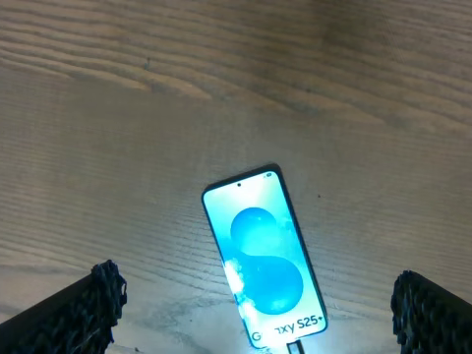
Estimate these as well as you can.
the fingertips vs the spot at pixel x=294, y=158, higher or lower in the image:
lower
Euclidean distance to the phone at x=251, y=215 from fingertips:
0.195 meters
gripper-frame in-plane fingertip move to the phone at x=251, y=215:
left 0.005 meters, then down 0.087 meters
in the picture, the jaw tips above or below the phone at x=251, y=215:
below
